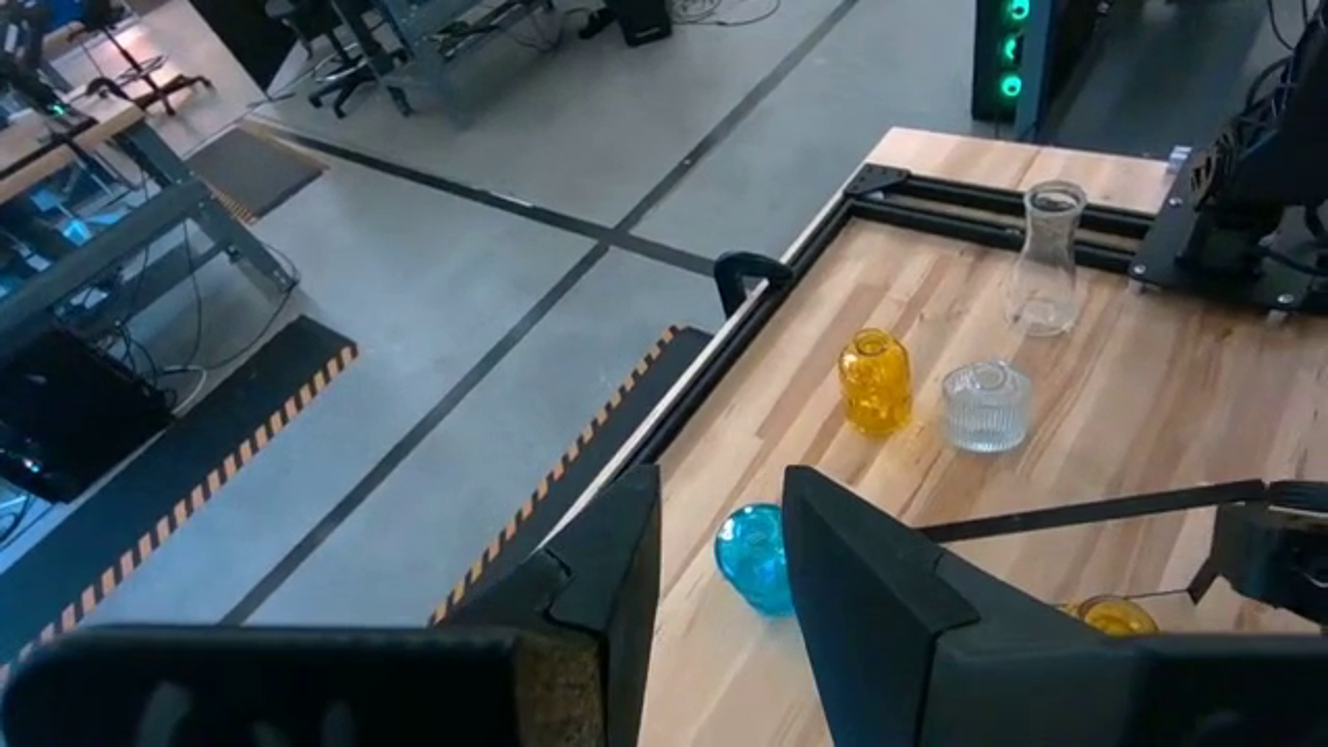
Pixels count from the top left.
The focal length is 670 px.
Looking at the gripper camera image, is the amber vase located at (874, 374) narrower than 3 cm? nope
To place the amber vase located at (874, 374) at the blue vase located at (750, 540), would a person move it down or up in the picture? down
Should the amber vase located at (874, 374) be moved right or left so that it lands in the horizontal middle of the photo? left
